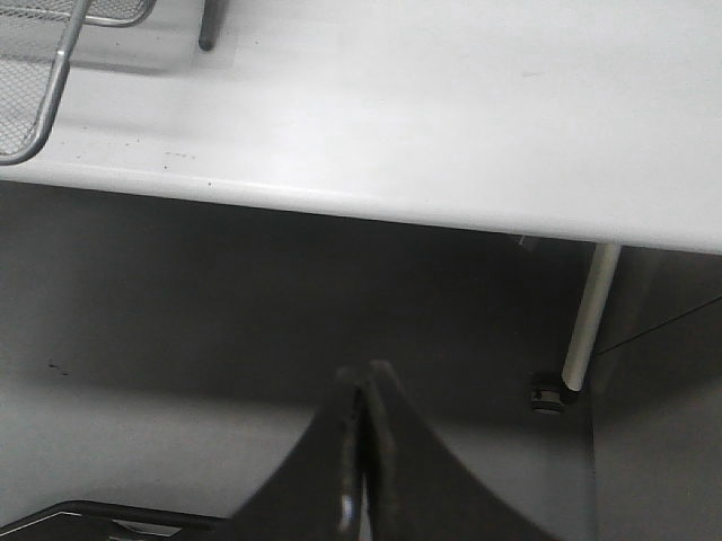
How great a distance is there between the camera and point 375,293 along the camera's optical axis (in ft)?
3.602

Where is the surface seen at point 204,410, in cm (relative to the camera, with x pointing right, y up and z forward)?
(-27.8, -28.0, 101.7)

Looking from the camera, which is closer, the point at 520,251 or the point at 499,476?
the point at 499,476

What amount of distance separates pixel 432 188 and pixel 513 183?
57mm

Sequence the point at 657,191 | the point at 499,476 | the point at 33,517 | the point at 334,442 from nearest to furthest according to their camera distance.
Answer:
the point at 334,442
the point at 657,191
the point at 33,517
the point at 499,476

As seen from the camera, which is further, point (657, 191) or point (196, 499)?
point (196, 499)

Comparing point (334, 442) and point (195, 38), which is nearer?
point (334, 442)

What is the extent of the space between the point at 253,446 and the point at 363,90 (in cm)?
77.4

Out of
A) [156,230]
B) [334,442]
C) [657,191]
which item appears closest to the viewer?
[334,442]

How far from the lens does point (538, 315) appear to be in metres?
1.097

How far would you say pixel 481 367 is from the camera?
3.480 ft

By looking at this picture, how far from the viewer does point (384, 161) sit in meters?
0.388

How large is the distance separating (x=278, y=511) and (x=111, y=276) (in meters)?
1.134

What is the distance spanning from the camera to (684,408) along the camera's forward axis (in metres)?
0.667

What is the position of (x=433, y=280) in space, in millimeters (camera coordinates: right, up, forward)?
(153, -45, 1113)

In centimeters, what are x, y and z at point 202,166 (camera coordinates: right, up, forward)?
(-10.6, 6.2, 38.0)

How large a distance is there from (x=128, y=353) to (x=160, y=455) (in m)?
0.199

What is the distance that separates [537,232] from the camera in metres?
0.383

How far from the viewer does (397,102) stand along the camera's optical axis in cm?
40.6

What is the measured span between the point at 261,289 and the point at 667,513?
744 mm

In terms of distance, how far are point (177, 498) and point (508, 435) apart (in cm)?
59.3

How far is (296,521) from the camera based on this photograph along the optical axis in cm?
6.3

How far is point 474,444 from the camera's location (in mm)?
1015
